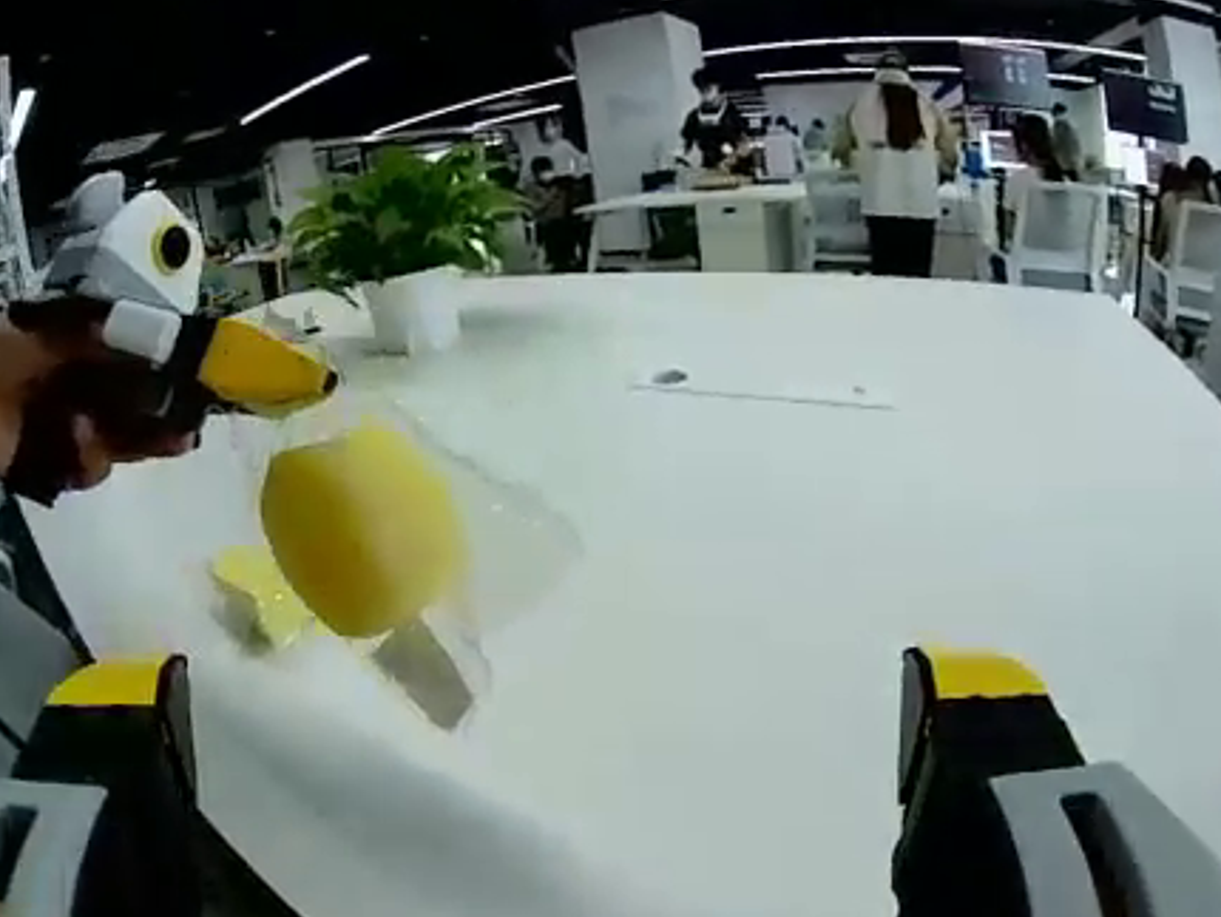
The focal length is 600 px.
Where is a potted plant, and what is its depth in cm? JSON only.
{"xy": [393, 231], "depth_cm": 78.2}
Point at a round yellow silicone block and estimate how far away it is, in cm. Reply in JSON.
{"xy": [362, 520], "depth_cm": 18.1}
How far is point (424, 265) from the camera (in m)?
0.871
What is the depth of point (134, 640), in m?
0.341
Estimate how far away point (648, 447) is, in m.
0.522
